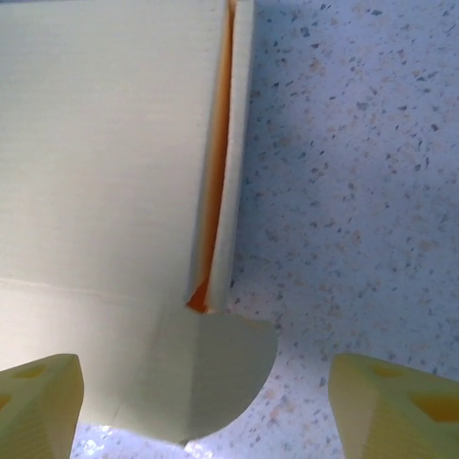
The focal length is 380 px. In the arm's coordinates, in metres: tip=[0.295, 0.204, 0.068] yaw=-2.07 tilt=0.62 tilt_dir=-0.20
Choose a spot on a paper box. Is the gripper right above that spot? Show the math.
Paper box: at (69, 133)
Spot straight below the gripper: (215, 360)
Gap right in the image ~ -0.048 m
Gap up in the image ~ 0.072 m
Image right, in the arm's axes = (cos(yaw), sin(yaw)) = (cos(-2.07), sin(-2.07)) = (-0.479, -0.878)
Image up, in the arm's axes = (-sin(yaw), cos(yaw)) = (0.878, -0.479)
Move = gap right * image right + gap up * image up = -0.048 * (-0.479, -0.878) + 0.072 * (0.878, -0.479) = (0.086, 0.008) m
New position = tip + move = (0.295, 0.204) + (0.086, 0.008) = (0.381, 0.212) m
Length of the move = sqrt(0.086**2 + 0.008**2) = 0.086 m
Lined up (within 0.02 m)? 0.086 >= 0.02, so no
